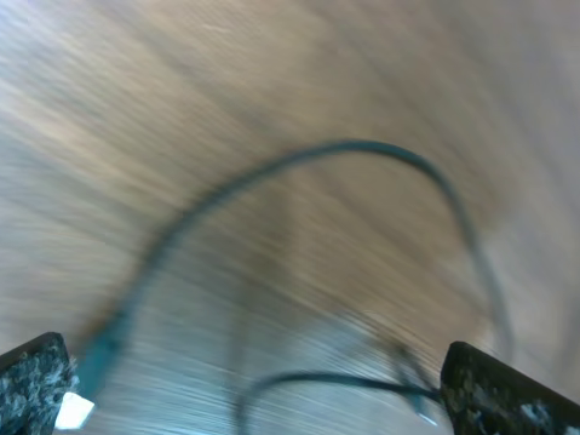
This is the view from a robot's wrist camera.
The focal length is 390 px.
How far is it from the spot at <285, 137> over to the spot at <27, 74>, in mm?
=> 96 millimeters
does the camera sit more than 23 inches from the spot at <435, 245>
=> No
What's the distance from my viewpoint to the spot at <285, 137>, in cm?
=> 16.9 centimeters
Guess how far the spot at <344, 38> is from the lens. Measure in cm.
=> 17.2 centimeters
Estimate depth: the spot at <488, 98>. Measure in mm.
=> 229 millimeters
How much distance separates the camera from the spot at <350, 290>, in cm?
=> 21.2 centimeters
